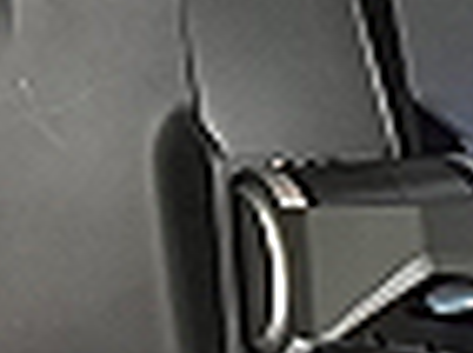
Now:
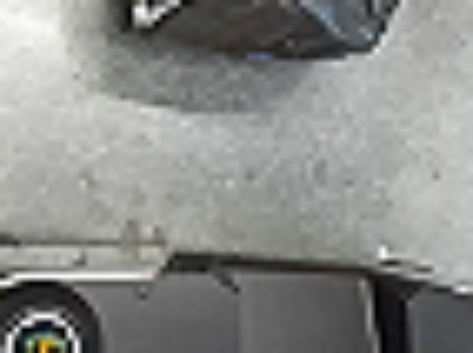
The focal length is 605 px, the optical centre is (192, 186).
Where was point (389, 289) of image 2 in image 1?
out of view
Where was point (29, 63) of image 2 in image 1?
out of view
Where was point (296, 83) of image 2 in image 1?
out of view
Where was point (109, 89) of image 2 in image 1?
out of view
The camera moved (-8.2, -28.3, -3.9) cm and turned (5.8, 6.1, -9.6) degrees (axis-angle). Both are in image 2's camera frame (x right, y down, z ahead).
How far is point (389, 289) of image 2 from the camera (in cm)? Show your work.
Same point in image 1: out of view, so can't triangulate
Depth by eye ≈ 63.9 cm
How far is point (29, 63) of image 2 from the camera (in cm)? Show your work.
Same point in image 1: out of view, so can't triangulate
Depth by eye ≈ 74.2 cm
